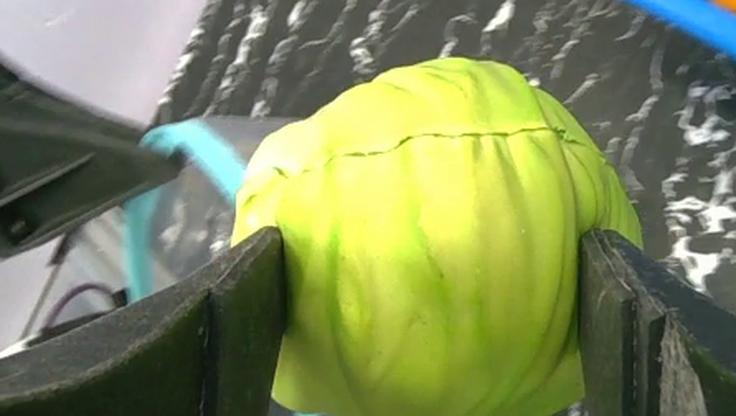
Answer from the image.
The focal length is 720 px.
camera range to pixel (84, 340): 3.6in
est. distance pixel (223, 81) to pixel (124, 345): 27.6in
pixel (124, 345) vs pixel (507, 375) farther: pixel (507, 375)
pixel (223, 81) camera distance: 30.1in
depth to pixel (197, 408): 4.0in
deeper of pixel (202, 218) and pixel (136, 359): pixel (202, 218)
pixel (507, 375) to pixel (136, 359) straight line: 2.9in
